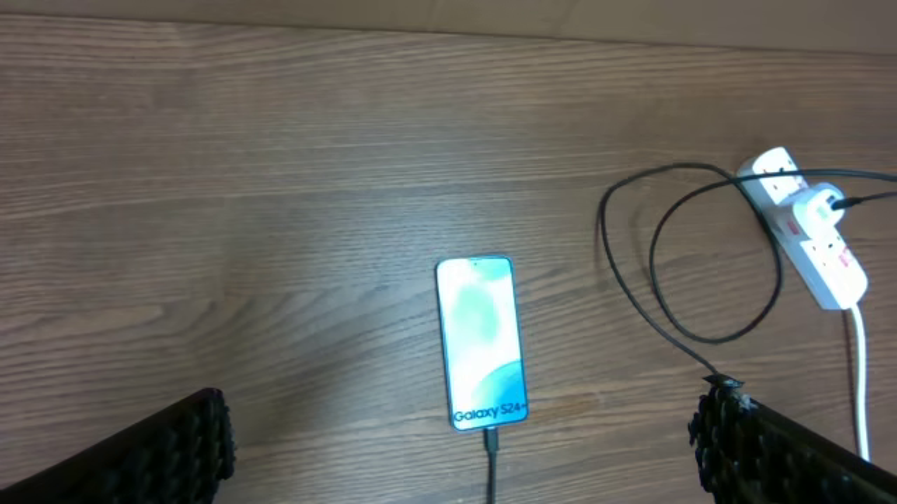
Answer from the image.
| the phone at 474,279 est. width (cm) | 7.7 |
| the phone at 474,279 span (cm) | 15.6 |
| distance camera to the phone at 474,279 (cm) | 43.6 |
